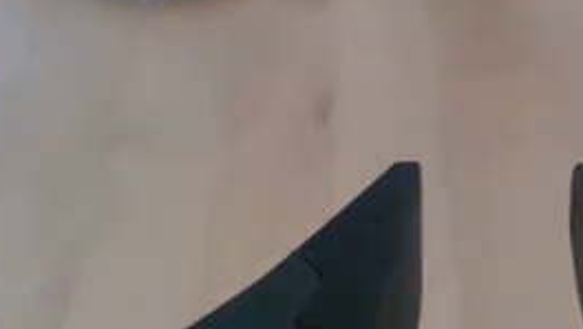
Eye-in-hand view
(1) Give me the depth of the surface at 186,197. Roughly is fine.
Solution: Approximately 30cm
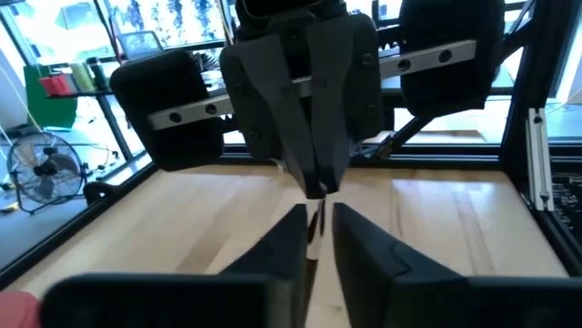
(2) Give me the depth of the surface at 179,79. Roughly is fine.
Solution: Approximately 16cm
